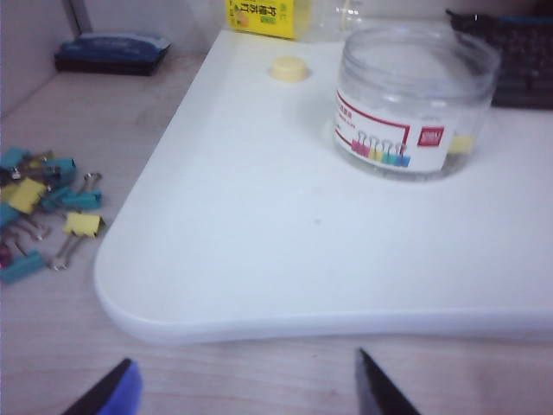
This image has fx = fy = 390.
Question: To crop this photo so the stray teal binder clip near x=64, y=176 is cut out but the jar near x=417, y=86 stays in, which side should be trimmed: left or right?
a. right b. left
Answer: b. left

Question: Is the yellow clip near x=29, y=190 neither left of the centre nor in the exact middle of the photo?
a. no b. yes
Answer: a. no

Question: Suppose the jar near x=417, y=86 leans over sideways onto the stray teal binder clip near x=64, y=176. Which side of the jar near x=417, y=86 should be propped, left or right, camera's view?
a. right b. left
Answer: b. left

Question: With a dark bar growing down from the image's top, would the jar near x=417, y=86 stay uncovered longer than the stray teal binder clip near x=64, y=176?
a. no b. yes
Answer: a. no

